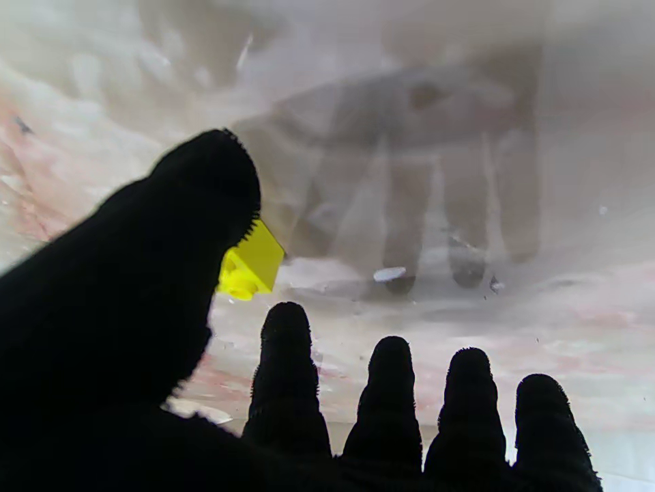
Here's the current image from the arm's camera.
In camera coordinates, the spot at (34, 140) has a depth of 12.3 cm.
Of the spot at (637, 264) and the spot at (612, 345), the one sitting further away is the spot at (612, 345).
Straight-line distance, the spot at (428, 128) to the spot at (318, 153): 3.2 cm.
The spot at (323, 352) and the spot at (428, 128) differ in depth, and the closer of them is the spot at (428, 128).
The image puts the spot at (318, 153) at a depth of 10.8 cm.
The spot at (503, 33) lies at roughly 7.2 cm from the camera.
